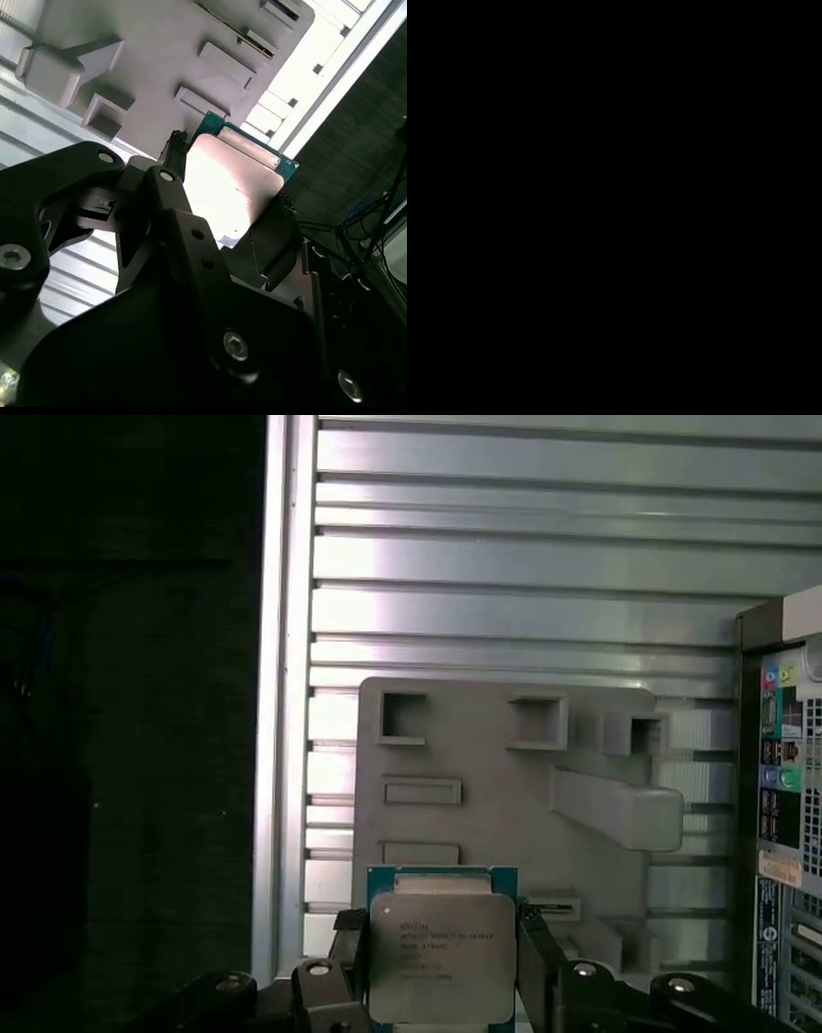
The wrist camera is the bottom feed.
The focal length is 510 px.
Looking at the spot at (712,989) and the cpu at (442,944), what sits nearer the lens is the spot at (712,989).
The spot at (153,443) sits 46.6 in from the camera.
The real-world distance between the cpu at (442,944) and the spot at (294,488) is approximately 13.8 in.
